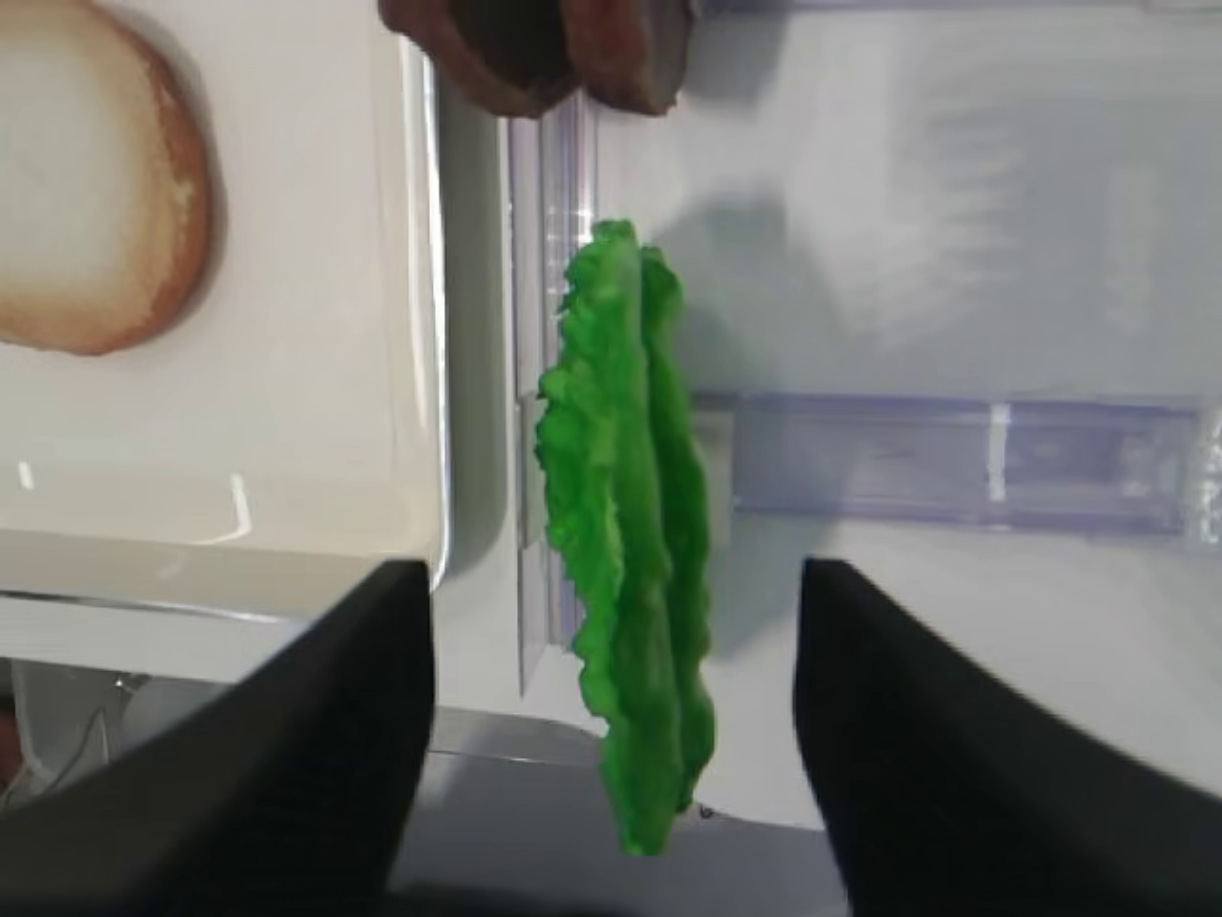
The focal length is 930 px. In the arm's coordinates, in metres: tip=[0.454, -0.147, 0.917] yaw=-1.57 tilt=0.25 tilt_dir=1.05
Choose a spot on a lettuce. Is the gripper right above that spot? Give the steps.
Lettuce: at (631, 554)
Spot straight below the gripper: (676, 490)
Offset right in the picture ≈ -0.006 m
Offset up in the picture ≈ -0.008 m
Picture right, in the arm's axes = (cos(yaw), sin(yaw)) = (cos(-1.57), sin(-1.57)) = (0.001, -1.000)
Picture up, in the arm's axes = (-sin(yaw), cos(yaw)) = (1.000, 0.001)
Move = offset right × picture right + offset up × picture up = -0.006 × (0.001, -1.000) + (-0.008) × (1.000, 0.001) = (-0.008, 0.006) m
New position = tip + move = (0.454, -0.147) + (-0.008, 0.006) = (0.446, -0.141) m
Distance to move = √((-0.008)² + 0.006²) = 0.010 m
Lined up (within 0.02 m)? 0.010 < 0.02, so yes
